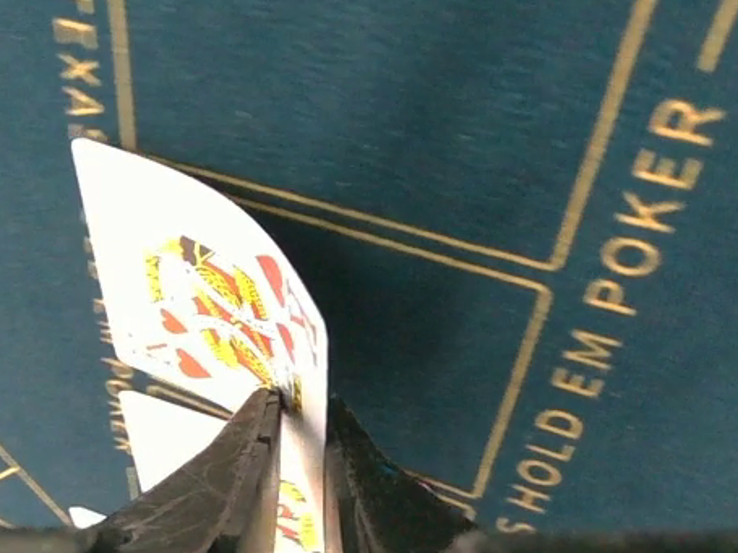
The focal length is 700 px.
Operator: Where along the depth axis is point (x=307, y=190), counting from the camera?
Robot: roughly 13.5 centimeters
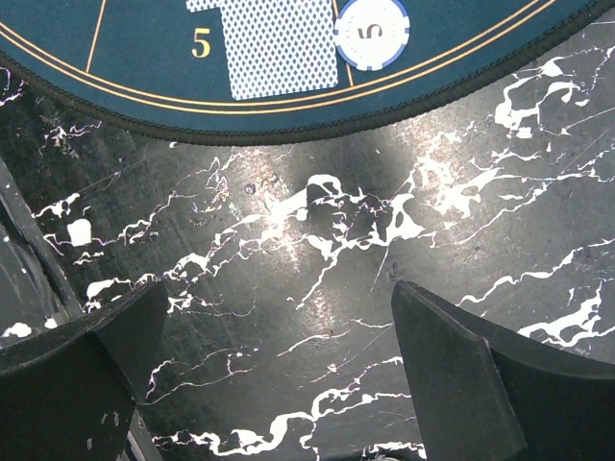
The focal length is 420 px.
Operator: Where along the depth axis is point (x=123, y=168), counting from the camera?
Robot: roughly 27.3 centimeters
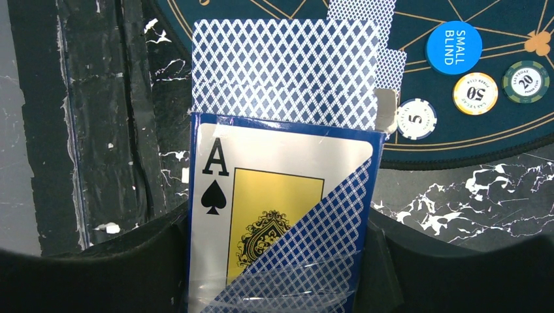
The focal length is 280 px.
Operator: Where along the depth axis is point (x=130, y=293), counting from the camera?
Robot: roughly 6.5 centimeters
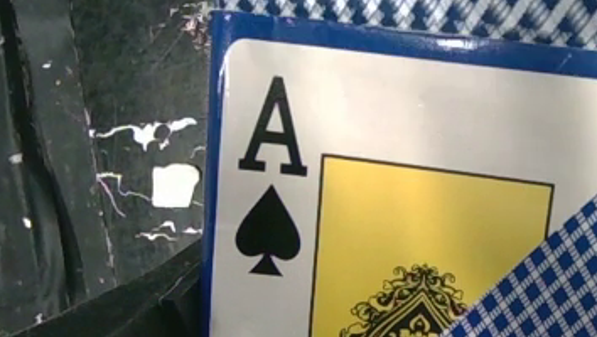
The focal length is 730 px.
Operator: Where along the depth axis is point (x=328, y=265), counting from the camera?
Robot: roughly 10.1 centimeters
